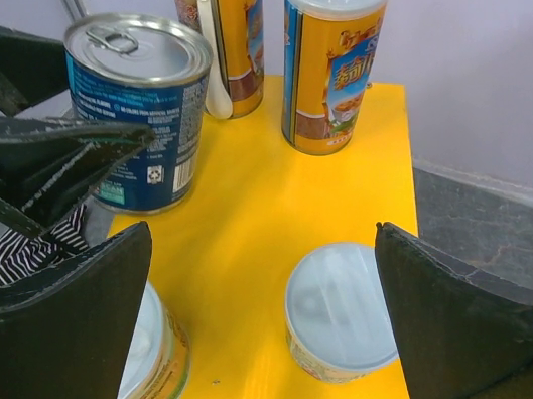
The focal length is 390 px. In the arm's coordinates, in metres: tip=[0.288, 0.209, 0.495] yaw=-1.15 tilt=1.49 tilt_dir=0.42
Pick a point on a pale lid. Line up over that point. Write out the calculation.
Pale lid: at (337, 309)
Going straight down, the gripper lands at: (268, 333)
Error right in the image ~ 0.037 m
Error up in the image ~ -0.006 m (measured in the arm's xy plane; from this camera angle, the point appears above the landing spot)
Image right, in the arm's axes = (cos(yaw), sin(yaw)) = (cos(-1.15), sin(-1.15)) = (0.408, -0.913)
Image up, in the arm's axes = (-sin(yaw), cos(yaw)) = (0.913, 0.408)
Move = error right * image right + error up * image up = 0.037 * (0.408, -0.913) + (-0.006) * (0.913, 0.408) = (0.010, -0.036) m
Goal = tip + move = (0.288, 0.209) + (0.010, -0.036) = (0.298, 0.173) m
Distance to move = sqrt(0.010**2 + (-0.036)**2) = 0.037 m
Already lined up (within 0.02 m)? 0.037 >= 0.02, so no
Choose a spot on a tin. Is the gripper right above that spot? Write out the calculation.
Tin: at (137, 68)
Going straight down, the gripper lands at: (268, 333)
Error right in the image ~ -0.070 m
Error up in the image ~ 0.110 m
Image right, in the arm's axes = (cos(yaw), sin(yaw)) = (cos(-1.15), sin(-1.15)) = (0.408, -0.913)
Image up, in the arm's axes = (-sin(yaw), cos(yaw)) = (0.913, 0.408)
Move = error right * image right + error up * image up = -0.070 * (0.408, -0.913) + 0.110 * (0.913, 0.408) = (0.072, 0.109) m
Goal = tip + move = (0.288, 0.209) + (0.072, 0.109) = (0.360, 0.318) m
Distance to move = sqrt(0.072**2 + 0.109**2) = 0.131 m
Lined up (within 0.02 m)? 0.131 >= 0.02, so no
